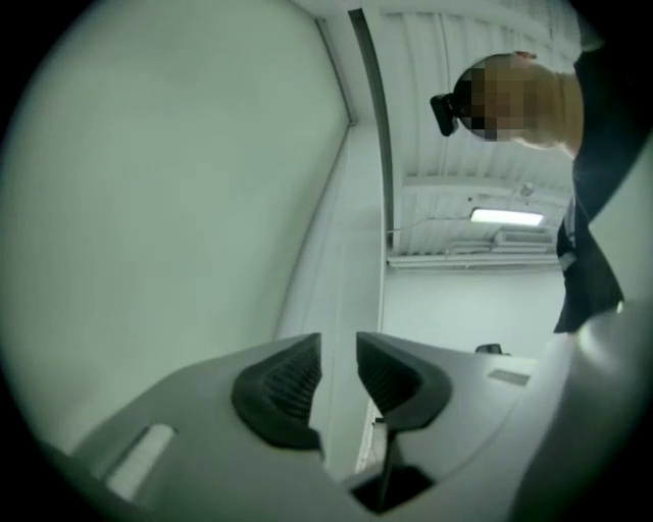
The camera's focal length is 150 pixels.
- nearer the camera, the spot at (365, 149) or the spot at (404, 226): spot at (365, 149)
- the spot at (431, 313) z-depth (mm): 2041
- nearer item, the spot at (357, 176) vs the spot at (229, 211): spot at (229, 211)
